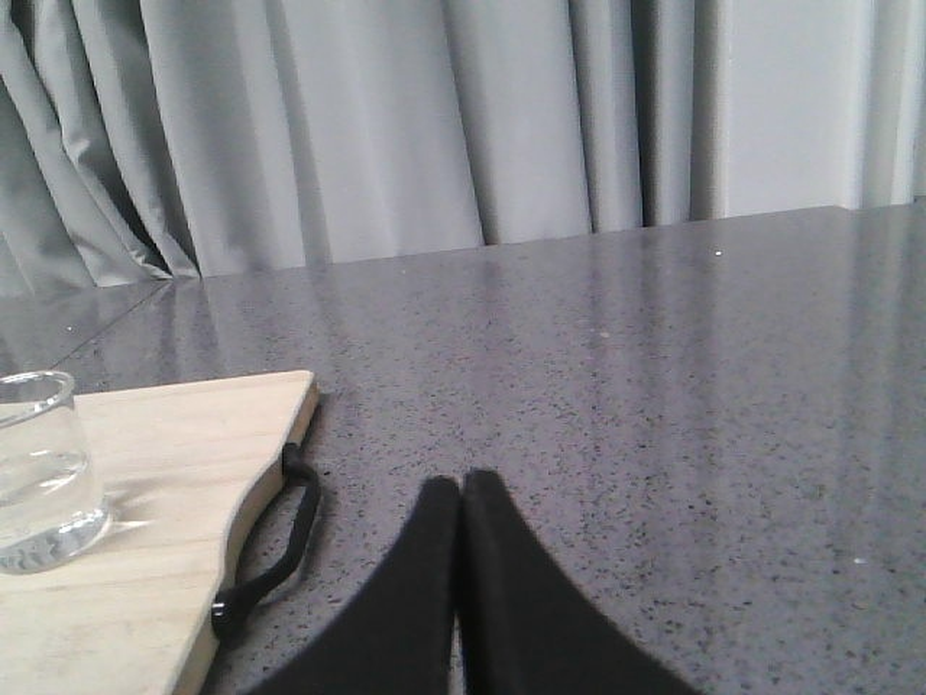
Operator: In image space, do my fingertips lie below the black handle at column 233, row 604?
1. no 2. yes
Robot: 1.
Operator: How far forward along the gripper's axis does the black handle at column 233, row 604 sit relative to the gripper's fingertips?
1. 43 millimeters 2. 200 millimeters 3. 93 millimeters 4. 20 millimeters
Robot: 3.
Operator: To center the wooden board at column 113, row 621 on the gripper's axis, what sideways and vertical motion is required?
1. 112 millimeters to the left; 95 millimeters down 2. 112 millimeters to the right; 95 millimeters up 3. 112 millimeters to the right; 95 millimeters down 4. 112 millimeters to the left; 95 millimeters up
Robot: 1.
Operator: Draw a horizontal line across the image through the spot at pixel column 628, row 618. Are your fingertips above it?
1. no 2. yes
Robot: 2.
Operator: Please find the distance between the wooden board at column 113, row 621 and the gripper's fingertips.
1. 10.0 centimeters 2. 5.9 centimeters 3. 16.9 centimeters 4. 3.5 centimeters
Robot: 3.
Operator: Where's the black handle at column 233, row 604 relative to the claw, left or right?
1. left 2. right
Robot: 1.
